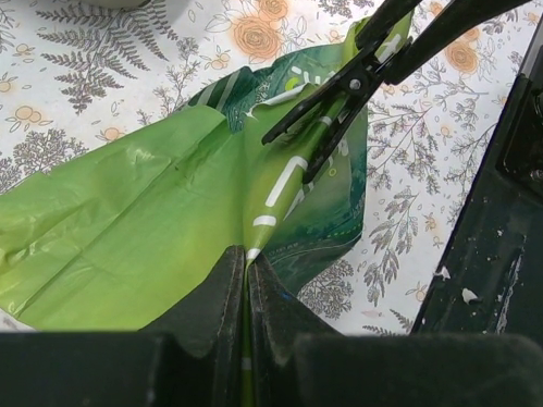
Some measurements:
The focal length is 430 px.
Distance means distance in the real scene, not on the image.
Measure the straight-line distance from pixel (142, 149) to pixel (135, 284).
The straight-line distance between pixel (142, 149) and pixel (135, 284) is 60mm.
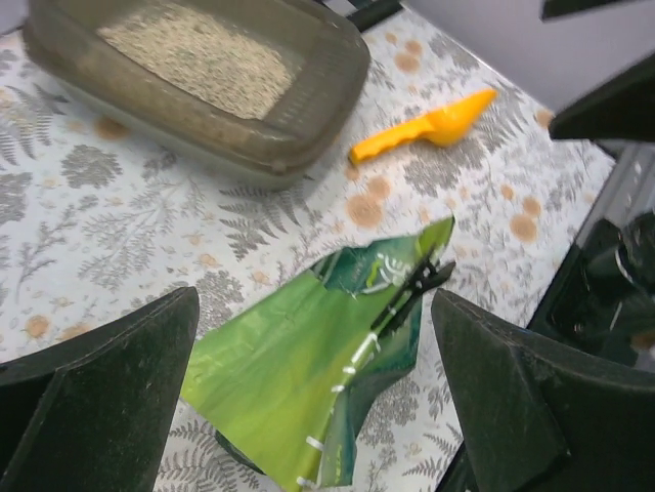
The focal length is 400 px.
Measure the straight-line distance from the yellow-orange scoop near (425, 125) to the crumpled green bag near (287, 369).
The straight-line distance between the yellow-orange scoop near (425, 125) and the crumpled green bag near (287, 369) is 388mm.
